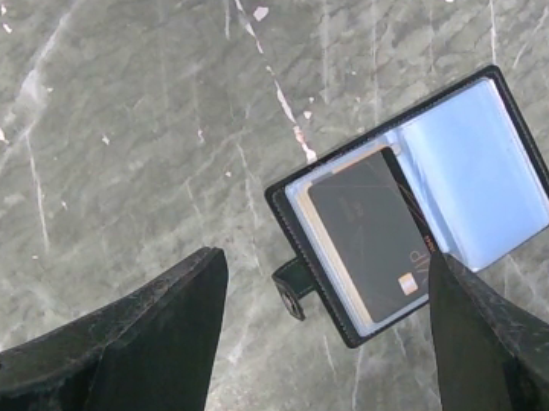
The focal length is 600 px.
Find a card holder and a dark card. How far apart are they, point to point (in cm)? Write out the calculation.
Card holder: pixel (475, 165), depth ≈ 34.8 cm
Dark card: pixel (365, 236), depth ≈ 33.1 cm
Difference in the image plane ≈ 7.6 cm
Depth difference = 34.8 - 33.1 = 1.7 cm
Total distance = √(difference in the image plane² + depth difference²) = √(7.6² + 1.7²) = 7.8 cm
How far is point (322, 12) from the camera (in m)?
0.333
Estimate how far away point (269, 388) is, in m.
0.329
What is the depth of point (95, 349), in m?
0.084
